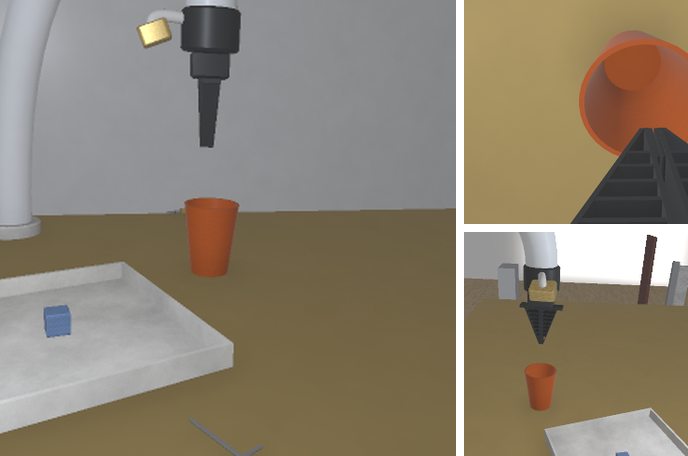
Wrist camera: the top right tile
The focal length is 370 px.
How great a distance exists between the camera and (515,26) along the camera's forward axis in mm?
293

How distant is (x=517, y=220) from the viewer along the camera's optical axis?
364 mm

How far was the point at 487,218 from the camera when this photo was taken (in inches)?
14.37

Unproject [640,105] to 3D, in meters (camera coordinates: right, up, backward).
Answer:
(0.049, 0.005, -0.277)

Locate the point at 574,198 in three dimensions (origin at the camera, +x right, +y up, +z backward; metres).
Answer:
(-0.001, -0.082, -0.349)

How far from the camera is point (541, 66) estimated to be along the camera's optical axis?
0.304m

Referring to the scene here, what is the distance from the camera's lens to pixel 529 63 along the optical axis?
30.4 centimetres

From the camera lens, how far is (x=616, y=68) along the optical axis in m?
0.295

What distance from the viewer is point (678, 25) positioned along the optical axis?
0.928 ft

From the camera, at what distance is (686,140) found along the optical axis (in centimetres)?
21.4

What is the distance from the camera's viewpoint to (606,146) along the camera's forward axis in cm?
22.0
